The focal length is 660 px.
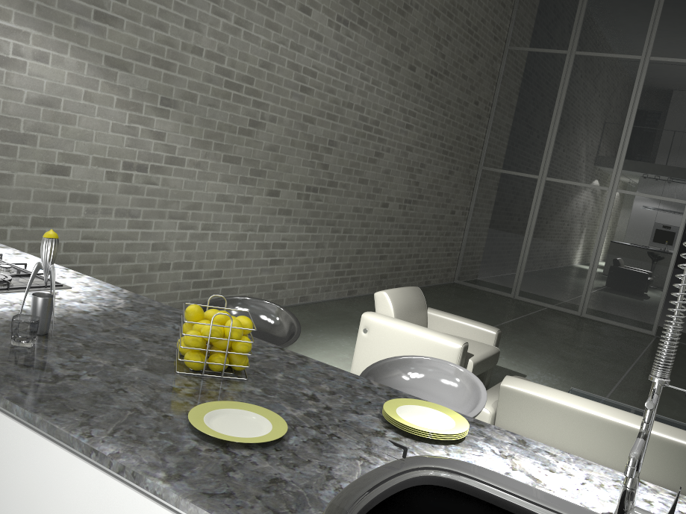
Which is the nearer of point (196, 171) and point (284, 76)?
point (196, 171)

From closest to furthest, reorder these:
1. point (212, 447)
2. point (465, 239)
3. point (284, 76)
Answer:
point (212, 447), point (284, 76), point (465, 239)

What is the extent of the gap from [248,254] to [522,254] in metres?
5.90

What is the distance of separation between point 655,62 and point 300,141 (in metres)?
6.17

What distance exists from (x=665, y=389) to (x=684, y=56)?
541 centimetres

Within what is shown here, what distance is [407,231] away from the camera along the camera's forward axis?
936 centimetres

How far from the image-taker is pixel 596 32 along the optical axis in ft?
33.6

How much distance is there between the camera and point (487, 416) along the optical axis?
3320 millimetres

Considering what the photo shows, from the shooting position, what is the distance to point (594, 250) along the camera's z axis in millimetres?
10281

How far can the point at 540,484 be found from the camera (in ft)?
4.73

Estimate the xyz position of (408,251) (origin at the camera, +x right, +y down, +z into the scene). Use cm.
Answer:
(95, -9, 956)

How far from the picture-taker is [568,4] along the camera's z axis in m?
10.4

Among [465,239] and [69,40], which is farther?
[465,239]

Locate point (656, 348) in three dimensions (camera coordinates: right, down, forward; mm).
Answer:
(4220, 1227, 8939)

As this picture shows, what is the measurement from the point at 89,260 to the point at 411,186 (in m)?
5.26

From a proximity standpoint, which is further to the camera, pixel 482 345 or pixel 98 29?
pixel 482 345

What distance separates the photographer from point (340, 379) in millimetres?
1898

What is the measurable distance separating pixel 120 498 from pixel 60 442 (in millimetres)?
191

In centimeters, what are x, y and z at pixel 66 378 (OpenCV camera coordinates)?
(-64, 28, 152)

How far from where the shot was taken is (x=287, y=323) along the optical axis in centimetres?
288

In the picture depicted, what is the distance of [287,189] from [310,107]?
2.82 ft

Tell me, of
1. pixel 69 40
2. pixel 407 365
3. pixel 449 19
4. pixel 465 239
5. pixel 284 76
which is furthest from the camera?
pixel 465 239

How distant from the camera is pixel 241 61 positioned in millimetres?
5683
